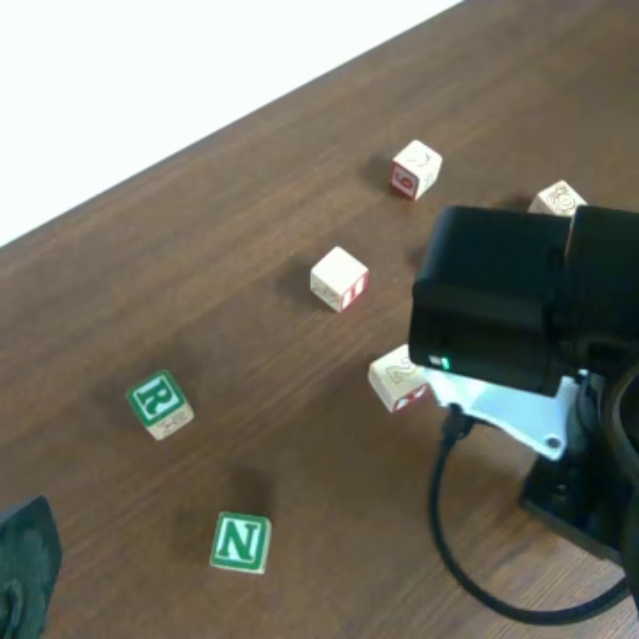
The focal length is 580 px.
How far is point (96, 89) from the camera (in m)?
0.410
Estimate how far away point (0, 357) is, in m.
0.412
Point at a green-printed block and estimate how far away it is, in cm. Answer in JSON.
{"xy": [242, 542], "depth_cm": 33.5}
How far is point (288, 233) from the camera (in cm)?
47.1
